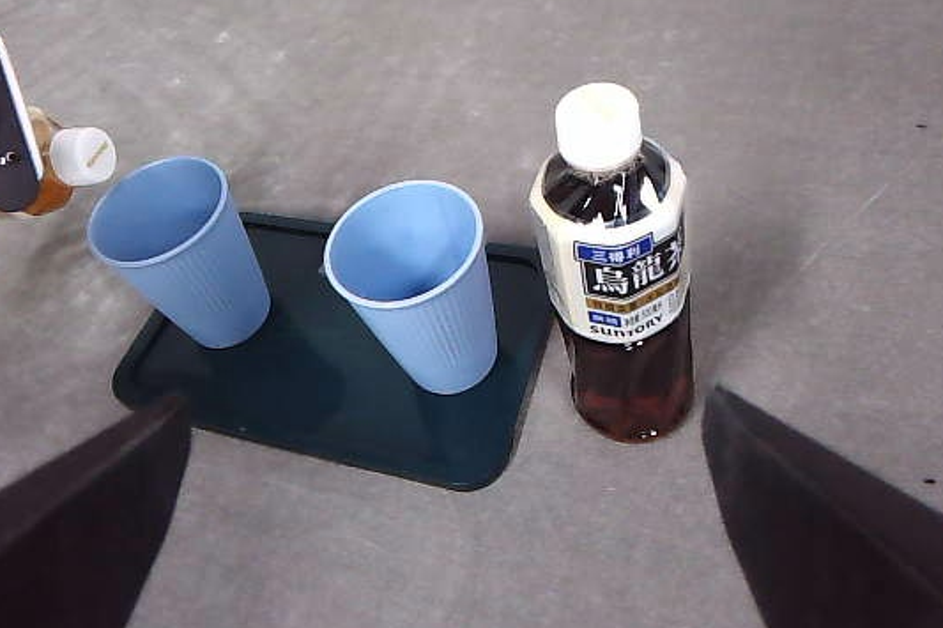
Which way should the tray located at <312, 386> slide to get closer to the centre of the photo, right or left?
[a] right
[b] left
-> [a]
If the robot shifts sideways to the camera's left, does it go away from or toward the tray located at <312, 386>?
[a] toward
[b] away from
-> [a]
